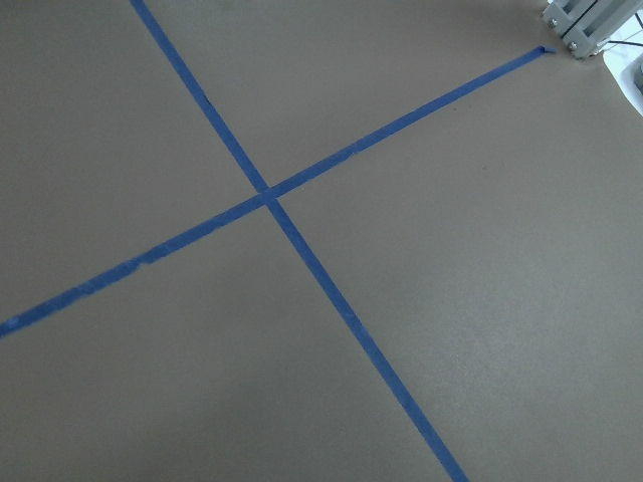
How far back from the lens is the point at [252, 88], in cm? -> 38.4
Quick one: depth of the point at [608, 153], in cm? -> 45.6
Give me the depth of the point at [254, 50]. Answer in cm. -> 39.8
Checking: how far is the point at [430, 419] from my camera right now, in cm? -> 32.6
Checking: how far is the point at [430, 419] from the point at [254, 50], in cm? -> 32.6
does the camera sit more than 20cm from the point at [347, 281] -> Yep.
